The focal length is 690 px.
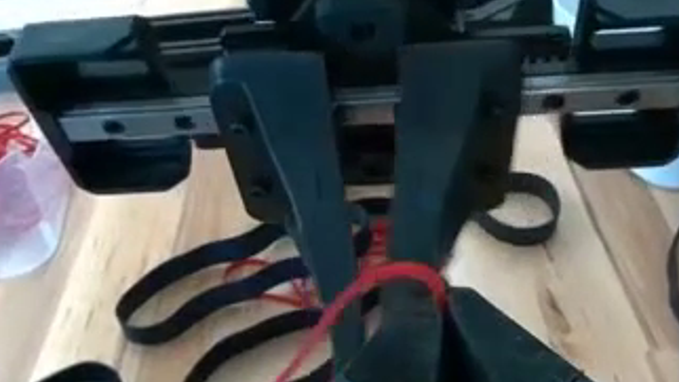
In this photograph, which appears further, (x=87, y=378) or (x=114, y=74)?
(x=87, y=378)

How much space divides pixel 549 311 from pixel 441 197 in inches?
9.08

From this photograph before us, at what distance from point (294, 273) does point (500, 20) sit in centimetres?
29.5

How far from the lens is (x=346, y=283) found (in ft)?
0.461

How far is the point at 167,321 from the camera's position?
1.179ft

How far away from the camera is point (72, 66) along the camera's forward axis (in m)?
0.174

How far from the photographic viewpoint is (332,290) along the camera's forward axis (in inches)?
5.53

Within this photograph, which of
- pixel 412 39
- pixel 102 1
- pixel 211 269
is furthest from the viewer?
pixel 102 1

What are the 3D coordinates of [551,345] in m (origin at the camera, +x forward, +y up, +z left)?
(0.336, -0.077, -0.107)

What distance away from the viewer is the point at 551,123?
1.550ft

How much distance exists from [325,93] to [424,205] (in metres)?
0.036

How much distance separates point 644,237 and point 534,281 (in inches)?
2.91

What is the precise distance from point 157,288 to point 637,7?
12.04 inches

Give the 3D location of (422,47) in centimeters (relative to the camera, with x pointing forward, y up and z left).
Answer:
(15.9, 3.3, -2.0)

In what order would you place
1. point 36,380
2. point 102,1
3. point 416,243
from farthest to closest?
point 102,1 > point 36,380 > point 416,243

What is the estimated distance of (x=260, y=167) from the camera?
0.182 metres

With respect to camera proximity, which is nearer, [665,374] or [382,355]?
[382,355]

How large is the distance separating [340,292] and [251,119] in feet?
0.169

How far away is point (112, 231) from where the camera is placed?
0.437 m

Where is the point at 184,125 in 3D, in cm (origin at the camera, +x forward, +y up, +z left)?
(19.2, 1.8, 4.2)

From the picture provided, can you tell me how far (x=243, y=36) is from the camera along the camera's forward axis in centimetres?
18.0

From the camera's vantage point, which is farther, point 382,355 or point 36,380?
point 36,380

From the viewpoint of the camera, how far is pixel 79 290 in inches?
15.81
